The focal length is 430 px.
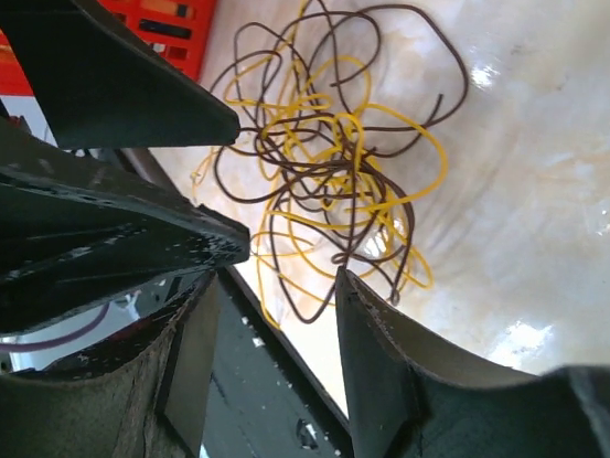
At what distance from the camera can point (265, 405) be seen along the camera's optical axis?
0.940ft

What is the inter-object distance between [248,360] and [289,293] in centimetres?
6.4

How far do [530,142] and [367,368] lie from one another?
0.13 meters

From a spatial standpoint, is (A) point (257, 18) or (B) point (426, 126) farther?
(A) point (257, 18)

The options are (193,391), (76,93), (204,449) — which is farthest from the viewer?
(204,449)

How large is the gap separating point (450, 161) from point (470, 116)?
0.02 meters

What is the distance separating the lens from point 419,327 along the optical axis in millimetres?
96

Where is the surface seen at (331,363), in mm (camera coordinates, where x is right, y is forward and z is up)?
(15, 250, -77)

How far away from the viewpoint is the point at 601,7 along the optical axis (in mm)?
154

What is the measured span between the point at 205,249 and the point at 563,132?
0.454 feet

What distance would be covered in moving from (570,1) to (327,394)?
22.1cm

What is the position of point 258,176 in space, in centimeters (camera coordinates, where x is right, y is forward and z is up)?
(-3.1, 28.8, 3.5)

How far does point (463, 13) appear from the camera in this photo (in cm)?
18.8

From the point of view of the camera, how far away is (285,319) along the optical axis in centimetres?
27.5

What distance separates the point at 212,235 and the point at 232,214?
18.5cm

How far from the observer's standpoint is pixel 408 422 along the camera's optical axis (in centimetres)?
6.3

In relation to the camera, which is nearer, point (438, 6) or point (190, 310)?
point (190, 310)

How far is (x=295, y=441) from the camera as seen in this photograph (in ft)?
0.88

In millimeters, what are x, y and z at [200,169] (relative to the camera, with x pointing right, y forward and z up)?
(-83, 338, 47)

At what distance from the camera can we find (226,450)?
1.030ft

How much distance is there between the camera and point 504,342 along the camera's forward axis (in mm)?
183

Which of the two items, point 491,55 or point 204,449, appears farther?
point 204,449

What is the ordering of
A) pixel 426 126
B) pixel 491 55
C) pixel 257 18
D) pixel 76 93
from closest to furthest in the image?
pixel 76 93 < pixel 491 55 < pixel 426 126 < pixel 257 18
